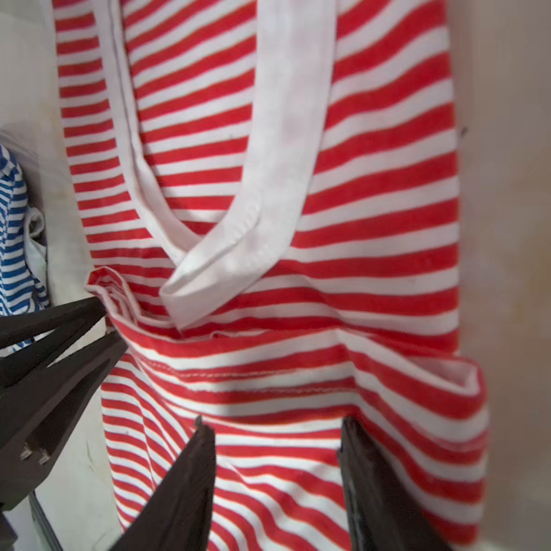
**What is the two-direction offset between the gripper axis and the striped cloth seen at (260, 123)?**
Left 0.4 cm and up 8.1 cm.

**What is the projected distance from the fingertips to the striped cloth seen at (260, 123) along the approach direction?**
3.9 cm.

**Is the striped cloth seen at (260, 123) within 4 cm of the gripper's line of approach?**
Nope.

